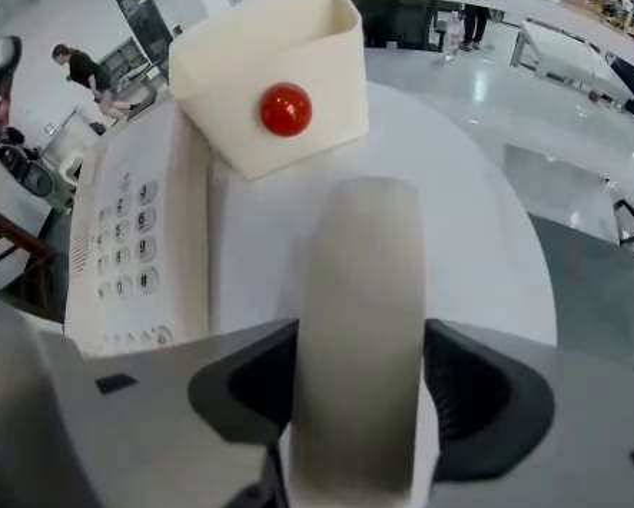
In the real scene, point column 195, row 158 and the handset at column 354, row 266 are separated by 14.6 cm, point to point.
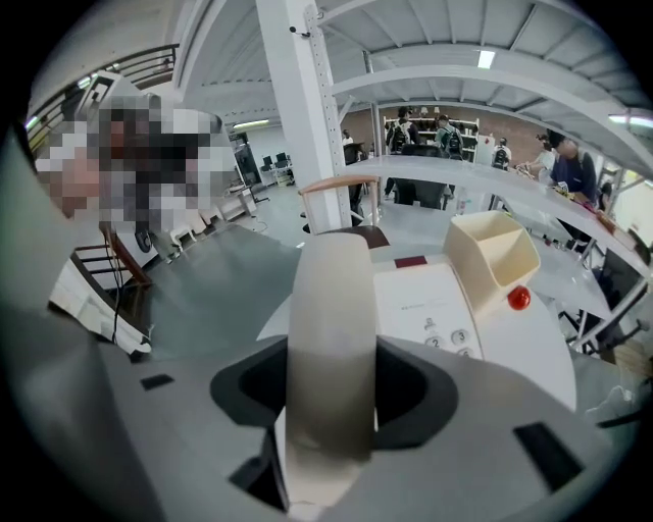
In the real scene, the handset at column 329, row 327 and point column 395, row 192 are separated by 170.1 cm, point to point.
